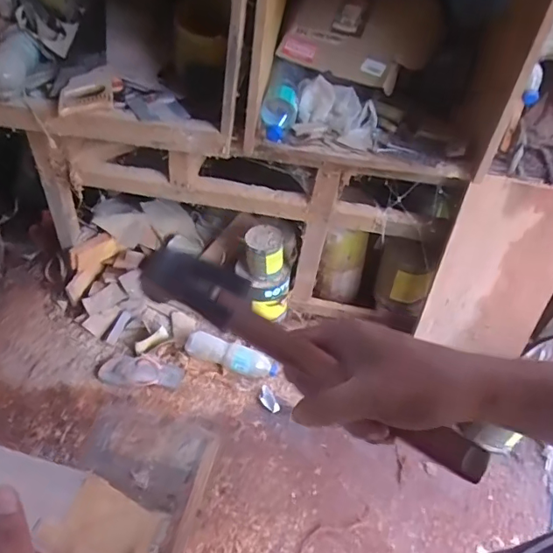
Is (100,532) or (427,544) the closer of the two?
(100,532)

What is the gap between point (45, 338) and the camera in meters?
1.594

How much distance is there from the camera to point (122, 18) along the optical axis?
48.99 inches

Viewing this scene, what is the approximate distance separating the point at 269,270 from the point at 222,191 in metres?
0.280

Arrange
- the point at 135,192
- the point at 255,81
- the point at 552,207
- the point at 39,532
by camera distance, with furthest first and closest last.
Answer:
1. the point at 135,192
2. the point at 552,207
3. the point at 255,81
4. the point at 39,532

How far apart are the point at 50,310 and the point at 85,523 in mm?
1374

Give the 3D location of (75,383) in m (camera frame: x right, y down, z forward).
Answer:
(-0.587, 0.313, 1.498)

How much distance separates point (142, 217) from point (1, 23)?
68.5cm

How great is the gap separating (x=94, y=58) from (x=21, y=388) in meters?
0.930

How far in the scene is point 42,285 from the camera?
1751 millimetres

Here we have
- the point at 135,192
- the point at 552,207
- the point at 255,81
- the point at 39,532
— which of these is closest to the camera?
the point at 39,532

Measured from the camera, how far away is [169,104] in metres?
1.125

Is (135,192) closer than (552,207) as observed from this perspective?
No

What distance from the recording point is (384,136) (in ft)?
3.906

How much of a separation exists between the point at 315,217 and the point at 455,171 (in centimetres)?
40.7

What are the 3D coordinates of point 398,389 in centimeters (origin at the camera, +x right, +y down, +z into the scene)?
(7.6, 7.0, 31.8)

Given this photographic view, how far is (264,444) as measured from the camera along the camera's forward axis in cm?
140.1

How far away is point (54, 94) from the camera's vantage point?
112.9cm

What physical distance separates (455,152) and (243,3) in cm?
55.2

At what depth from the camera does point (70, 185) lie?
1454mm

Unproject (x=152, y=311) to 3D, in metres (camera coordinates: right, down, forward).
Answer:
(-0.399, 0.114, 1.652)

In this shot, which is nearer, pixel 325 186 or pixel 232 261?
pixel 325 186

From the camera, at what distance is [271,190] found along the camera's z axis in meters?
1.383
